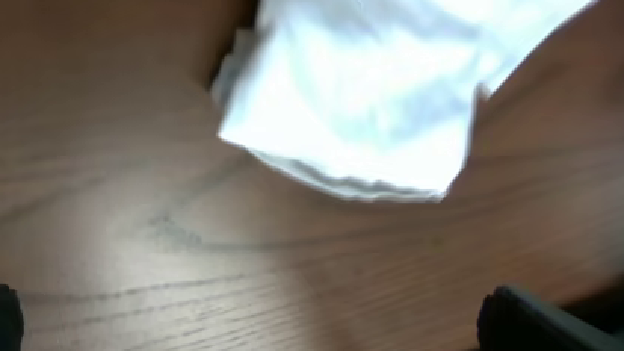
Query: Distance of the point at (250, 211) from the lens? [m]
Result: I'd say 0.297 m.
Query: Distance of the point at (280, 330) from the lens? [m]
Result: I'd say 0.326 m.
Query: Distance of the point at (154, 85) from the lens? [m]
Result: I'd say 0.257 m.
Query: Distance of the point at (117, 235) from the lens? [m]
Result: I'd say 0.270 m.
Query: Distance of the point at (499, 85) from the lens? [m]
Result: I'd say 0.344 m.
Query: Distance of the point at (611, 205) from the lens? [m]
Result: I'd say 0.411 m.
